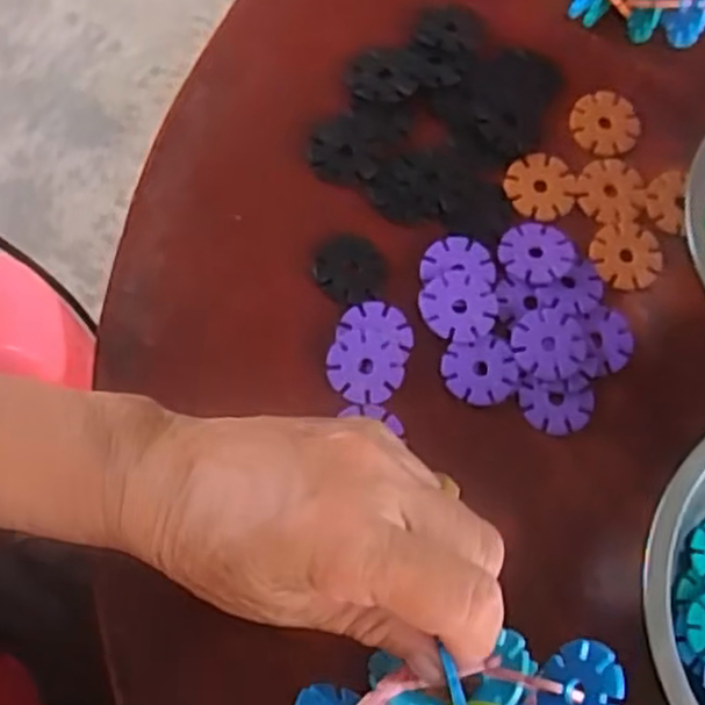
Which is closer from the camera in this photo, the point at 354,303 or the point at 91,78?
the point at 354,303

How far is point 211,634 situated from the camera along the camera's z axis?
30.9 cm

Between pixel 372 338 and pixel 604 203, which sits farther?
pixel 604 203

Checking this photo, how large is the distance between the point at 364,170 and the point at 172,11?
759 millimetres

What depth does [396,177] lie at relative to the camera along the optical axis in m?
0.391

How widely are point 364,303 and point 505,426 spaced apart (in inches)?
3.16

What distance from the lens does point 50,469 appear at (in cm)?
24.3

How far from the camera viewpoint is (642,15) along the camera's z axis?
16.37 inches

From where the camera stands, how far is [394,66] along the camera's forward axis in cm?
41.0

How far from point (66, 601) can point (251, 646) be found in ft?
0.337

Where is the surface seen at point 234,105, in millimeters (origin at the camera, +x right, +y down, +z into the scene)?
(-56, -108, 402)

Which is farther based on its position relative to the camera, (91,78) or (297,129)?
(91,78)

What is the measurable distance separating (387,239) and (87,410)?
17.1 cm

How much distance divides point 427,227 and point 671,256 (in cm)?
10.9

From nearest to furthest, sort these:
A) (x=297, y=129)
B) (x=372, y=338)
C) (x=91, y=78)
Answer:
(x=372, y=338)
(x=297, y=129)
(x=91, y=78)

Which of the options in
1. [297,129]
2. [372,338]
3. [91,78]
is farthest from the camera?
[91,78]

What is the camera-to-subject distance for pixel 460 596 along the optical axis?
20.3 centimetres

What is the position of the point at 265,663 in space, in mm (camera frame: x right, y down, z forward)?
(-35, 123, 306)

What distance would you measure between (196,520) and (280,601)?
33mm

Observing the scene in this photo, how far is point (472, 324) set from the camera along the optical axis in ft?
1.197

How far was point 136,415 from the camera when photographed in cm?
26.2

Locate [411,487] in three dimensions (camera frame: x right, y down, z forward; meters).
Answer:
(0.016, 0.038, 0.226)

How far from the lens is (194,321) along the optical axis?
1.189ft
